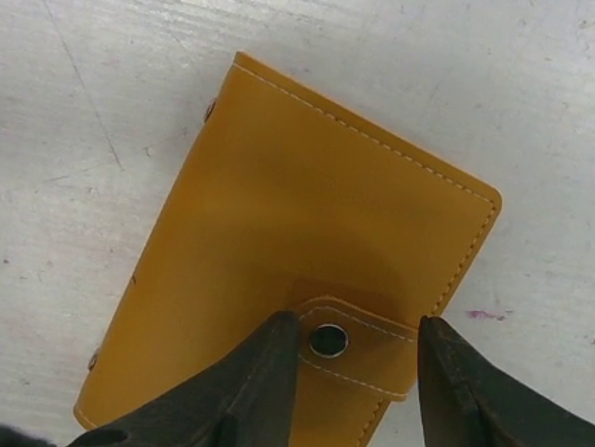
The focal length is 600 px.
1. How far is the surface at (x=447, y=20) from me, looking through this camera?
It's about 6.1 in away.
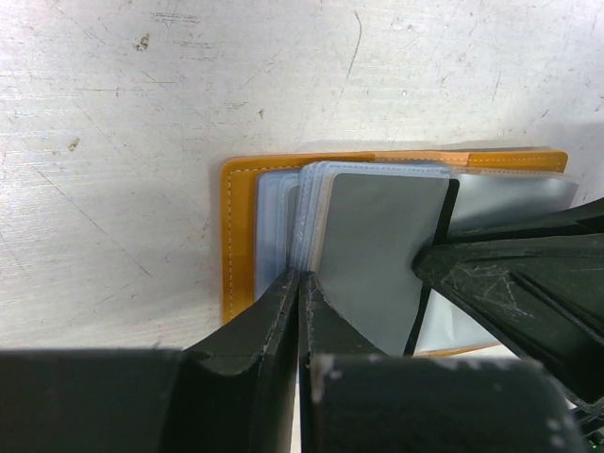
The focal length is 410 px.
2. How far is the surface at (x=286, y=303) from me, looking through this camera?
It's about 4.2 in away.
